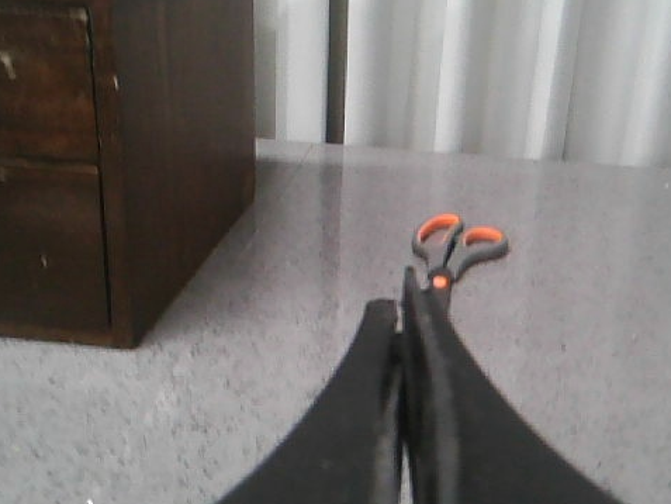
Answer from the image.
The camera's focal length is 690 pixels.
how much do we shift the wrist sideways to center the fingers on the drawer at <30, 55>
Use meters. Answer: 0.191 m left.
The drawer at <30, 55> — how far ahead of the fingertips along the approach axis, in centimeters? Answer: I'd say 25.5 cm.
